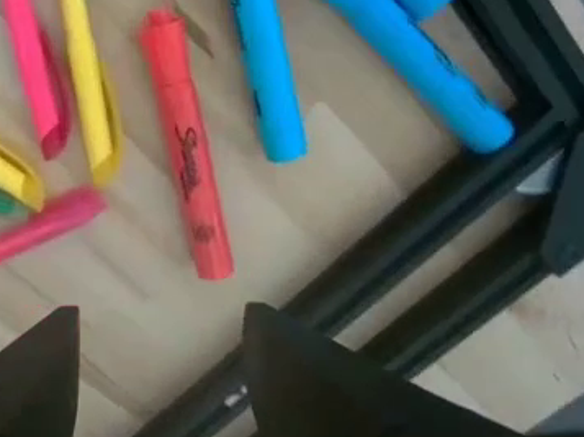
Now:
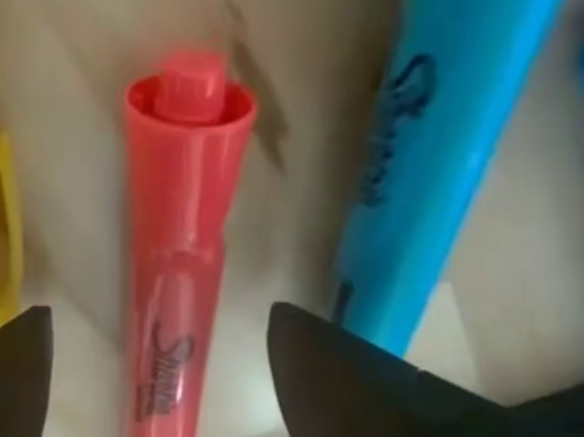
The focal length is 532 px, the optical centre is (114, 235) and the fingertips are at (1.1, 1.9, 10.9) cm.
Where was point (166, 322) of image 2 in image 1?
[178, 123]
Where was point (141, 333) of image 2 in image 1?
[170, 137]
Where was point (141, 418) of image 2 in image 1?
[187, 196]
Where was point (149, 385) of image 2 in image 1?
[184, 168]
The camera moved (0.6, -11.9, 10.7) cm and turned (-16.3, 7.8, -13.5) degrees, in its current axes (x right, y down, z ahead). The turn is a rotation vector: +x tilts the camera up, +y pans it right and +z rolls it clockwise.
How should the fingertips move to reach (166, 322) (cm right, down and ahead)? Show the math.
Same point in image 1: (178, 123)
Lens distortion: small
Without the rotation = (178, 123) rotated by (16.3, -7.8, 13.5) degrees = (154, -35)
Shift in y = -35 − 322 = -357 px
Pixels from centre = -35 − 235 = -270 px
Depth = (focal length × move down − pixels from centre × move ahead) / shift = (532 × (-11.9) − (-270) × 10.7) / (-357) = (-6330.8 − (-2889)) / (-357) = -3441.8 / (-357) = 9.6 cm
Right of the camera = (x − centre x) × depth / focal length = (166 − 114) × 9.6 / 532 = 0.9 cm
Down from the camera = (y − centre y) × depth / focal length = (322 − 235) × 9.6 / 532 = 1.6 cm
From the fingertips = (right, down, depth) − fingertips = (0.9, 1.6, 9.6) − (1.1, 1.9, 10.9) = (-0.2, -0.3, -1.3) cm
Between the fingers? yes
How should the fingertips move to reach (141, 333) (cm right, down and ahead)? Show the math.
Same point in image 1: (170, 137)
Lens distortion: small
Without the rotation = (170, 137) rotated by (16.3, -7.8, 13.5) degrees = (142, -21)
Shift in y = -21 − 333 = -354 px
Pixels from centre = -21 − 235 = -256 px
Depth = (focal length × move down − pixels from centre × move ahead) / shift = (532 × (-11.9) − (-256) × 10.7) / (-354) = (-6330.8 − (-2739.2)) / (-354) = -3591.6 / (-354) = 10.1 cm
Right of the camera = (x − centre x) × depth / focal length = (141 − 114) × 10.1 / 532 = 0.5 cm
Down from the camera = (y − centre y) × depth / focal length = (333 − 235) × 10.1 / 532 = 1.9 cm
From the fingertips = (right, down, depth) − fingertips = (0.5, 1.9, 10.1) − (1.1, 1.9, 10.9) = (-0.6, 0.0, -0.8) cm
Between the fingers? yes
